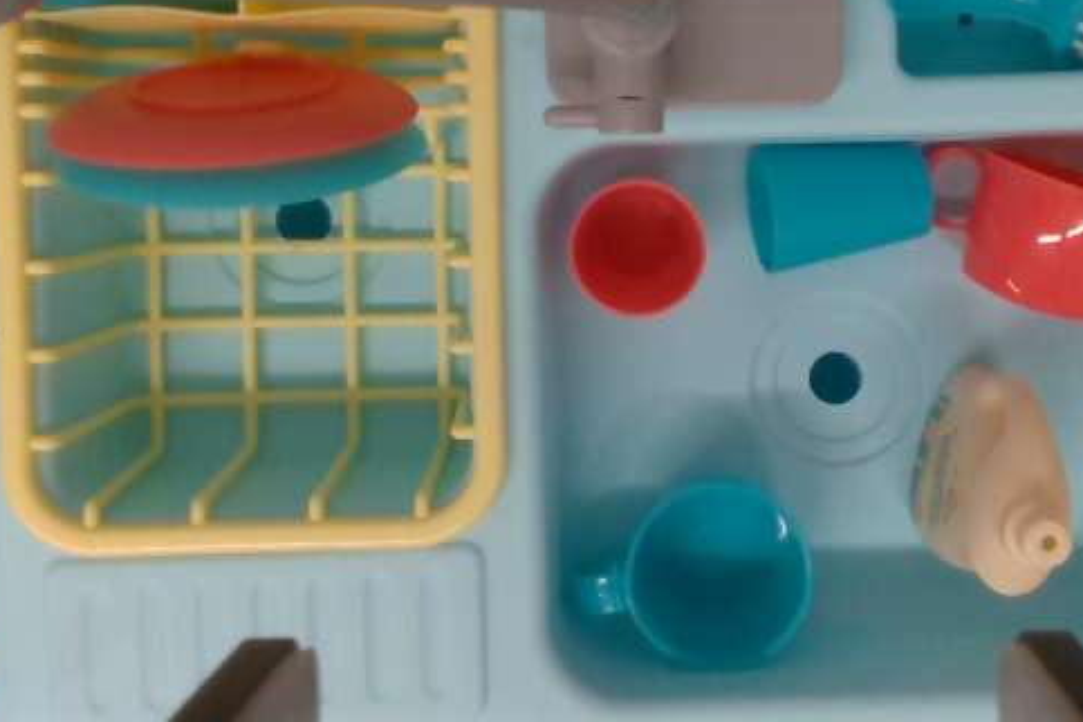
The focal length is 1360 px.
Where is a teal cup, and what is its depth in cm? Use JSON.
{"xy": [714, 575], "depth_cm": 45.8}
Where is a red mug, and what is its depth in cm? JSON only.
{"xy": [1059, 238], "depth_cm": 41.5}
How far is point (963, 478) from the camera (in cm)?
40.9
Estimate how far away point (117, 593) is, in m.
0.390
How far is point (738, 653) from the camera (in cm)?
42.3
